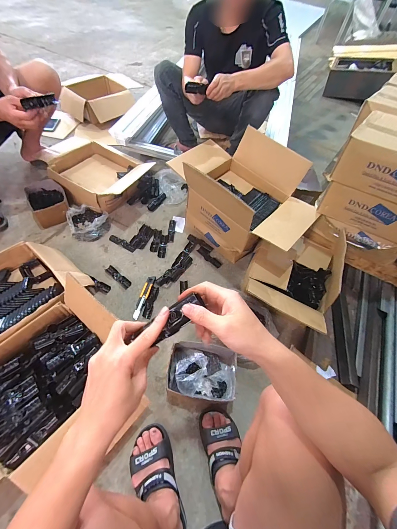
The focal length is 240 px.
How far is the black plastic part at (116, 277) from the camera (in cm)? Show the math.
Edges: (107, 267), (129, 287)
Actual size across the line of sight ~ 12.0 cm
Size in the image = sqrt((129 - 107)**2 + (287 - 267)**2) = 30 px
Distance from the camera = focal length * actual size / size in the image = 240 * 12.0 / 30 = 96.0 cm
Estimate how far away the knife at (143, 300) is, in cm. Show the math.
Edges: (152, 276), (134, 320)
Actual size across the line of sight ~ 18.5 cm
Size in the image = sqrt((152 - 134)**2 + (320 - 276)**2) = 48 px
Distance from the camera = focal length * actual size / size in the image = 240 * 18.5 / 48 = 92.5 cm
